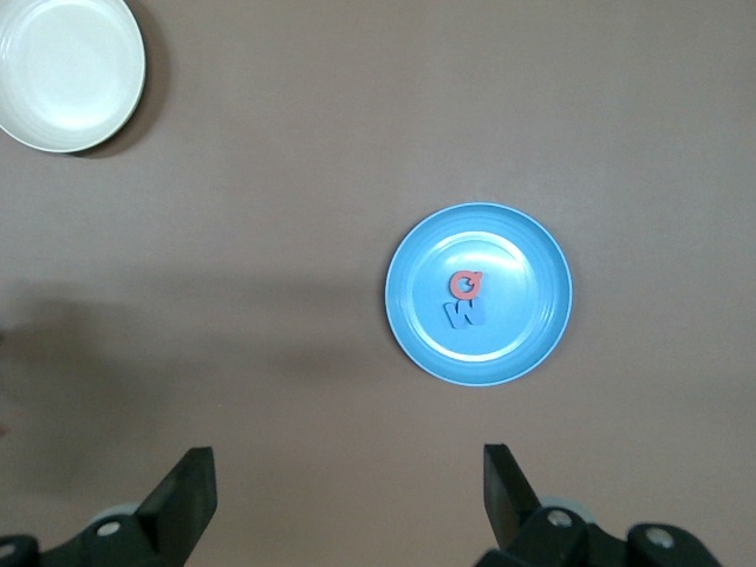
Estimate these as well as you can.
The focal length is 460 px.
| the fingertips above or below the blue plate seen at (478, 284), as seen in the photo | below |
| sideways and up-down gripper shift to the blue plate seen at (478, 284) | right 12.2 centimeters, up 2.2 centimeters |
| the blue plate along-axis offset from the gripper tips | 34.0 centimeters |
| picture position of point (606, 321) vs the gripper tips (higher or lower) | higher |
